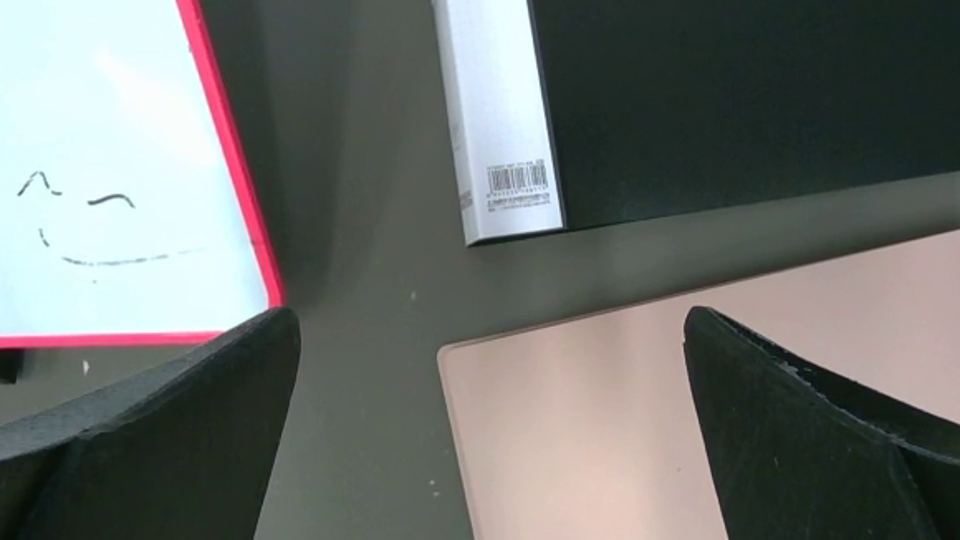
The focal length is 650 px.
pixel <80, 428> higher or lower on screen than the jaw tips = lower
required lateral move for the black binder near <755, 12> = right
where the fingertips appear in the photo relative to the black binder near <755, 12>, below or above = below
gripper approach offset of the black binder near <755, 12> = 18.0 centimetres
